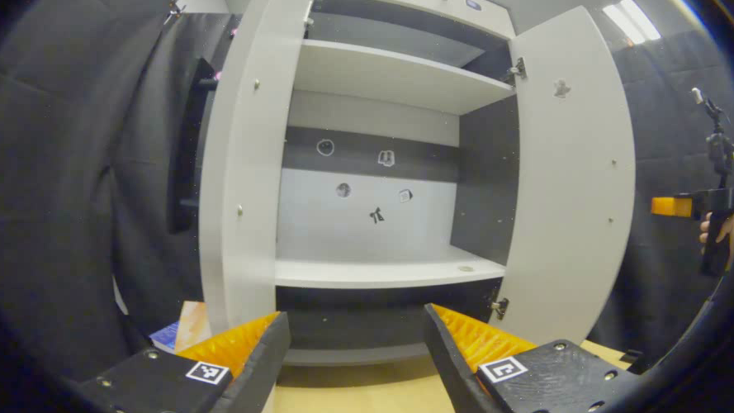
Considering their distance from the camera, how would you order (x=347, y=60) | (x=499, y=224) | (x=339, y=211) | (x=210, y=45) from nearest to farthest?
(x=347, y=60)
(x=499, y=224)
(x=339, y=211)
(x=210, y=45)

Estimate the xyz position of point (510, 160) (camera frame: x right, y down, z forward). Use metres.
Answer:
(0.338, -0.112, 0.543)

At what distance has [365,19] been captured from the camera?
1.556ft

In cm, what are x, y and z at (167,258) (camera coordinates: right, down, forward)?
(-78.8, 26.1, 82.0)

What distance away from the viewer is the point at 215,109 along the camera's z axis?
0.12 meters

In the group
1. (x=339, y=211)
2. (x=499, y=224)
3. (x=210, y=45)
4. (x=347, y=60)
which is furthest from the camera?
(x=210, y=45)

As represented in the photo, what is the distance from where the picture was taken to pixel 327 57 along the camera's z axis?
43.6cm

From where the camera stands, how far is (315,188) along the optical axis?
673mm

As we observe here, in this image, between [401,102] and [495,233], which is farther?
[401,102]

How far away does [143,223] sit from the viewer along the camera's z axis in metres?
0.76

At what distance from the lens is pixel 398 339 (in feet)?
1.78

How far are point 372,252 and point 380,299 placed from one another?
0.520ft

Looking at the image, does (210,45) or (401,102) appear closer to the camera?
(401,102)

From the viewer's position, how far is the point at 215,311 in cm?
13.3

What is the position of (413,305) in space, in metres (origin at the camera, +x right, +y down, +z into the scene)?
(0.141, 0.335, 0.732)

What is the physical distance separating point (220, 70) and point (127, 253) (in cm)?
98.8

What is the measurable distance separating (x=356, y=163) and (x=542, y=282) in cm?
55.4

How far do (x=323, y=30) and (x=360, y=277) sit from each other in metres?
0.67

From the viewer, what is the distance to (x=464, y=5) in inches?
16.43

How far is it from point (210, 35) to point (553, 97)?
1393mm

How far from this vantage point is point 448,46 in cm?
57.0

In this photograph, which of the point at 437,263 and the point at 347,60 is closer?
the point at 347,60

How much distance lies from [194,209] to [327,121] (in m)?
0.67
